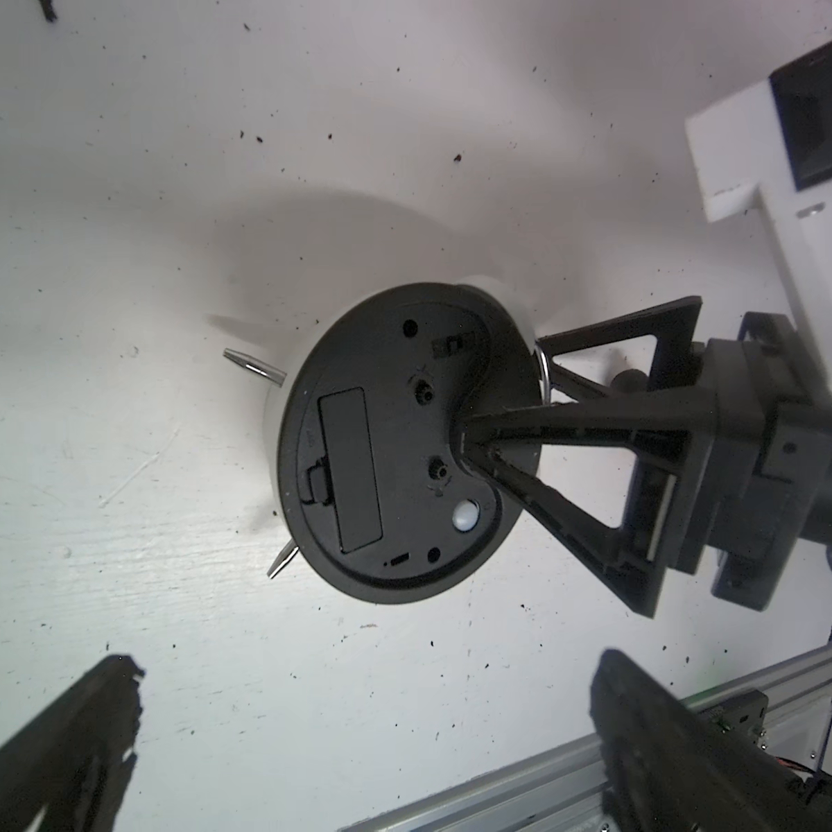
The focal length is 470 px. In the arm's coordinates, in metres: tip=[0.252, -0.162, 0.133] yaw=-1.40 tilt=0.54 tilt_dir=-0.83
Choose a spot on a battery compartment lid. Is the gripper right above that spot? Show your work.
Battery compartment lid: pixel (351, 469)
Going straight down, the gripper lands at: (238, 485)
Gap right in the image ~ 0.029 m
Gap up in the image ~ 0.017 m
Image right, in the arm's axes = (cos(yaw), sin(yaw)) = (cos(-1.40), sin(-1.40)) = (0.170, -0.985)
Image up, in the arm's axes = (-sin(yaw), cos(yaw)) = (0.985, 0.170)
Move = gap right * image right + gap up * image up = 0.029 * (0.170, -0.985) + 0.017 * (0.985, 0.170) = (0.022, -0.026) m
Goal = tip + move = (0.252, -0.162) + (0.022, -0.026) = (0.274, -0.188) m
Length of the move = sqrt(0.022**2 + (-0.026)**2) = 0.034 m
Lined up (within 0.02 m)? 0.034 >= 0.02, so no
